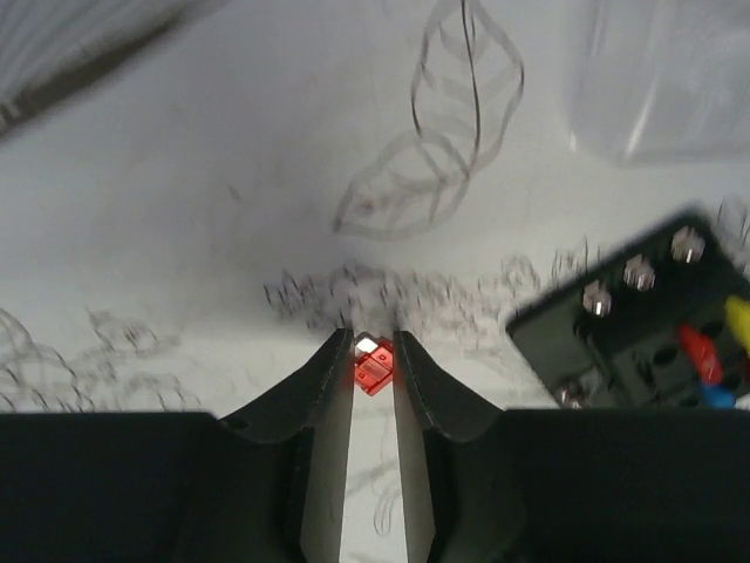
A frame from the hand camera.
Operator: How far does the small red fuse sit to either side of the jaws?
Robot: Right 0.5 cm
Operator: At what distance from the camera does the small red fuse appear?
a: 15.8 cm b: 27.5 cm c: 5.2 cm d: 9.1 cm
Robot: a
